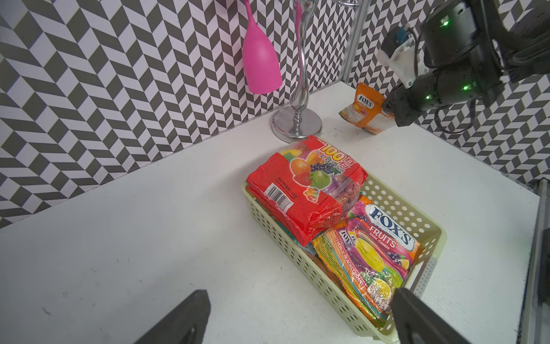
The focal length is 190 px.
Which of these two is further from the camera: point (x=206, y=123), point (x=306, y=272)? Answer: Point (x=206, y=123).
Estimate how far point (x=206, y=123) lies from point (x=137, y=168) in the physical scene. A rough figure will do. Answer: 185 millimetres.
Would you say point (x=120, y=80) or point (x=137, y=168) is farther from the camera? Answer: Point (x=137, y=168).
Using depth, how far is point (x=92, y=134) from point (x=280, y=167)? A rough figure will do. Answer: 352 millimetres.
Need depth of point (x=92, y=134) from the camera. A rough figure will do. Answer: 352 millimetres.
